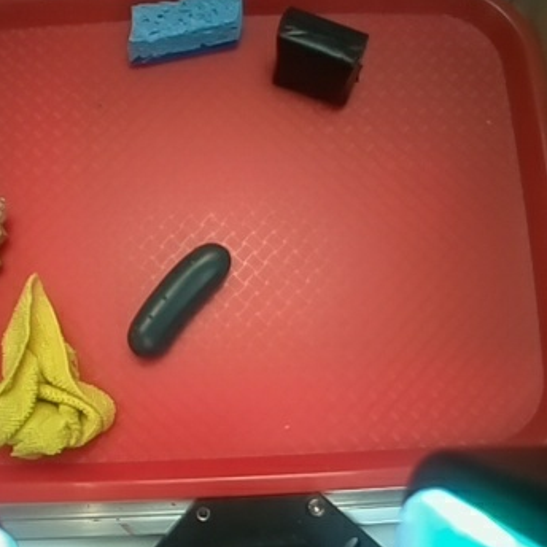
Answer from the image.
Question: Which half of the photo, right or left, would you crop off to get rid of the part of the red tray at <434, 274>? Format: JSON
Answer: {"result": "right"}

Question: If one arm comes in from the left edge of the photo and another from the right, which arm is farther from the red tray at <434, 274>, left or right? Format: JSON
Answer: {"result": "left"}

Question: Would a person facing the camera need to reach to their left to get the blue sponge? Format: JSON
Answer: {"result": "no"}

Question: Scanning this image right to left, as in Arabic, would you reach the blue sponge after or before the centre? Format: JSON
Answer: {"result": "after"}

